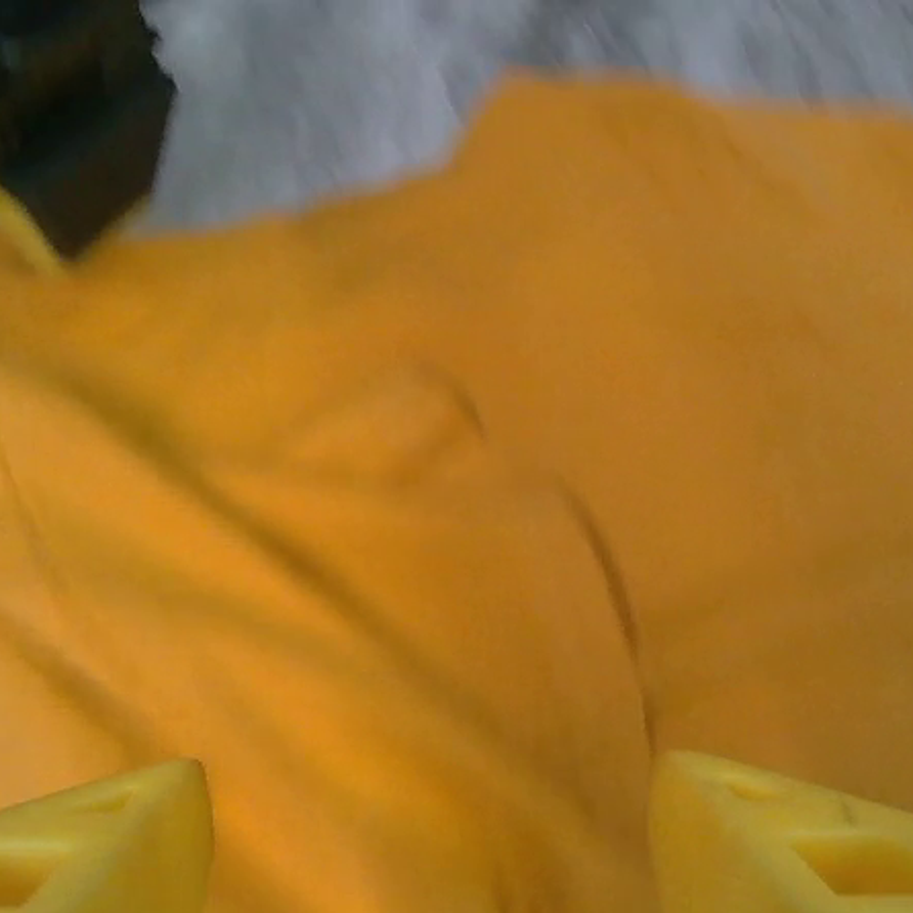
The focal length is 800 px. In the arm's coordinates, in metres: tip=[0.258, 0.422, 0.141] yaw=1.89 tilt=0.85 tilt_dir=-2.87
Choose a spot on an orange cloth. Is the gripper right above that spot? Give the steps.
Orange cloth: at (754, 342)
Spot straight below the gripper: (409, 814)
Error right in the image ≈ 0.109 m
Error up in the image ≈ 0.135 m
Image right, in the arm's axes = (cos(yaw), sin(yaw)) = (cos(1.89), sin(1.89)) = (-0.314, 0.949)
Image up, in the arm's axes = (-sin(yaw), cos(yaw)) = (-0.949, -0.314)
Move = error right × image right + error up × image up = 0.109 × (-0.314, 0.949) + 0.135 × (-0.949, -0.314) = (-0.162, 0.061) m
Target = tip + move = (0.258, 0.422) + (-0.162, 0.061) = (0.096, 0.483) m
Length of the move = √((-0.162)² + 0.061²) = 0.173 m
Lined up (within 0.02 m)? 0.173 ≥ 0.02, so no
